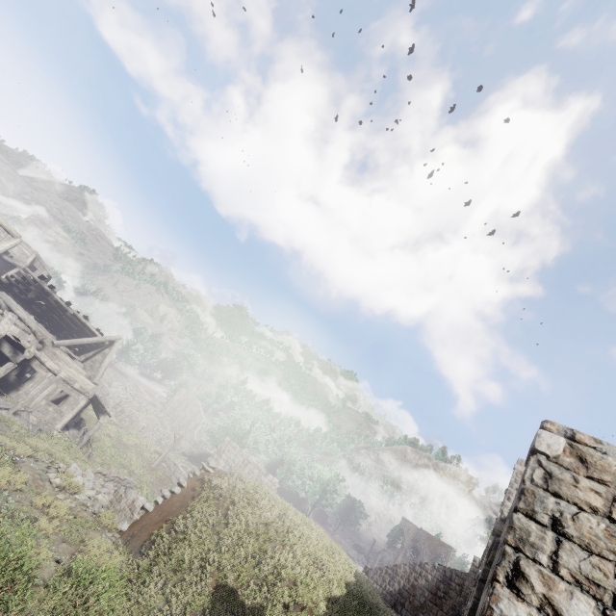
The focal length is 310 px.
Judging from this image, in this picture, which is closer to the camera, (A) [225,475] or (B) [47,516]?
(B) [47,516]

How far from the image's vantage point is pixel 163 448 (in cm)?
3834

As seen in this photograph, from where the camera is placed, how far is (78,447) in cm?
2022

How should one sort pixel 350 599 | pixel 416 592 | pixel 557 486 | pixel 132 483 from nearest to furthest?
pixel 557 486 < pixel 350 599 < pixel 132 483 < pixel 416 592

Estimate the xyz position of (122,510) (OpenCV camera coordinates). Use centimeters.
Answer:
(-599, 655, 996)

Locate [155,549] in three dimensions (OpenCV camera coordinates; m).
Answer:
(-4.11, 6.50, 8.30)

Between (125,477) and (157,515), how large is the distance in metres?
6.57

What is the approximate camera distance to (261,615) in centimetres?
677

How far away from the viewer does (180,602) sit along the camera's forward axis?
690 cm

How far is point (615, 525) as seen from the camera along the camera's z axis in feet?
9.27

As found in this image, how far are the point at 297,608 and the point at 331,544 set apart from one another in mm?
3339

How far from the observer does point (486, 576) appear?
6.59m

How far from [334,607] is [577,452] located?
708cm

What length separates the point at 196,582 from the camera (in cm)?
731

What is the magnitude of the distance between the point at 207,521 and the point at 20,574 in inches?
172

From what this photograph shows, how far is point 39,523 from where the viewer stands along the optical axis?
291 inches

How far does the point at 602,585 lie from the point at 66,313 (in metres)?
29.6

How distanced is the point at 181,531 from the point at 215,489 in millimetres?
1439

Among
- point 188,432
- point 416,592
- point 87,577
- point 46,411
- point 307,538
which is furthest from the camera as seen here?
point 188,432

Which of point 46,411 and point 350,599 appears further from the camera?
point 46,411

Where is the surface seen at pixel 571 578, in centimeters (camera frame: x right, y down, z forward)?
(228, 235, 267)

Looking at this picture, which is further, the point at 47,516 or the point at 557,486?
the point at 47,516

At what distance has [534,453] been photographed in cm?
342
